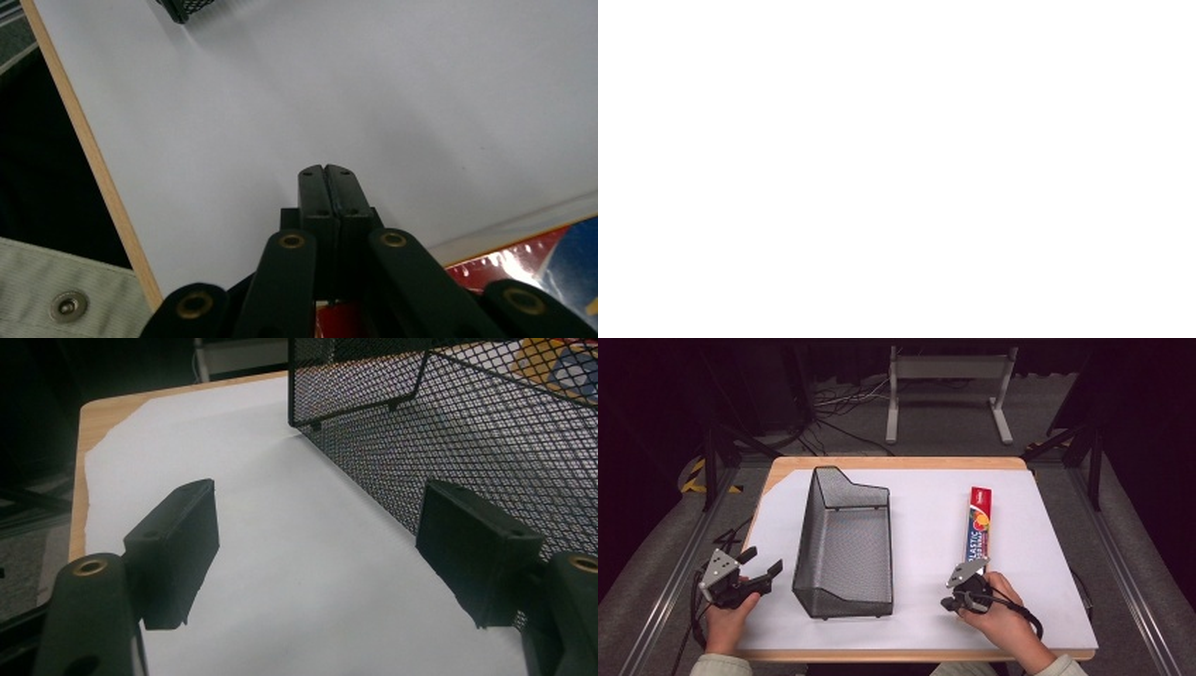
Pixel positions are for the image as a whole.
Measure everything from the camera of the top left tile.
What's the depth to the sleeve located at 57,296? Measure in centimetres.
I'd estimate 17.4 centimetres.
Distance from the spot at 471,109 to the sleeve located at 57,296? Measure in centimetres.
About 24.5 centimetres.
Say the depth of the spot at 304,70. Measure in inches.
About 6.1 inches.
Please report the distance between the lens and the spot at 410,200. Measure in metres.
It's about 0.139 metres away.
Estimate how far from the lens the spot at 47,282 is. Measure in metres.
The depth is 0.176 metres.
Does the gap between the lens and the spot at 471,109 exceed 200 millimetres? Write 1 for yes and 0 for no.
0
